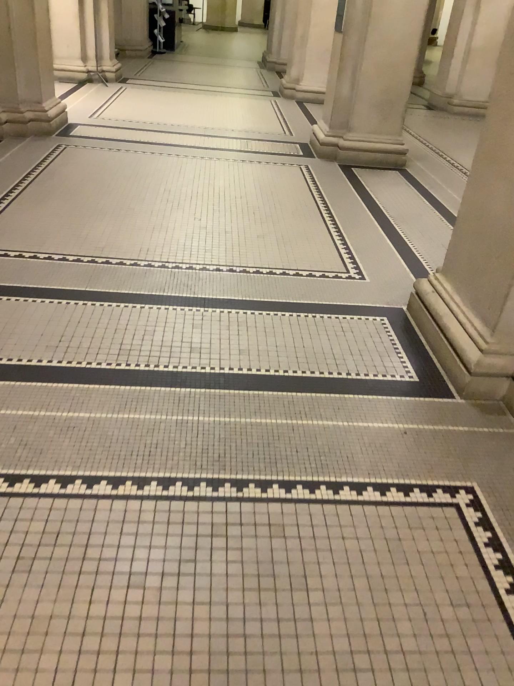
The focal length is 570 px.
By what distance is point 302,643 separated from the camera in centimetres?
144

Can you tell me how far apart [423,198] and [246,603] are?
4137mm

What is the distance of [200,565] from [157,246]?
2331mm

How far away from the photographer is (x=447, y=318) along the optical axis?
8.66ft

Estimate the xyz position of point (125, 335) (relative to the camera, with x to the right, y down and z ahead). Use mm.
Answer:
(-597, -3, 2611)

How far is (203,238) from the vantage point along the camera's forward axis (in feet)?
12.2

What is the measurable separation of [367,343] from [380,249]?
4.27ft

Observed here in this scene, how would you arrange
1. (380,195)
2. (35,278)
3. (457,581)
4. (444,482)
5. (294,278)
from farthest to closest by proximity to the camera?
(380,195), (294,278), (35,278), (444,482), (457,581)

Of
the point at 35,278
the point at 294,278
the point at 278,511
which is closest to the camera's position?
the point at 278,511

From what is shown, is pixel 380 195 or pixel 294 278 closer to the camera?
pixel 294 278

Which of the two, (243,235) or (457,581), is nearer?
(457,581)

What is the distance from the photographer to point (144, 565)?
159cm

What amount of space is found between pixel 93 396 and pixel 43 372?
0.27 meters

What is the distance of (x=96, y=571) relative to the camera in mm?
1557

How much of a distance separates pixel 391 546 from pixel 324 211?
3.13 metres

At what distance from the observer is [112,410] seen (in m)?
2.15

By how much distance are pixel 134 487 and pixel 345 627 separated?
2.51 feet

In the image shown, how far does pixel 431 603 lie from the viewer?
1.56m

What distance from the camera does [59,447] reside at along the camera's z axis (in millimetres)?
1953

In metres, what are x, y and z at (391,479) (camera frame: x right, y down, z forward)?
(0.47, 0.50, 1.97)

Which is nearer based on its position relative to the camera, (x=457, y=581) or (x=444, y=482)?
(x=457, y=581)

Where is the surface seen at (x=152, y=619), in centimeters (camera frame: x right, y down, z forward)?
(-26, 72, 145)

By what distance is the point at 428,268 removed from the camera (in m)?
3.74
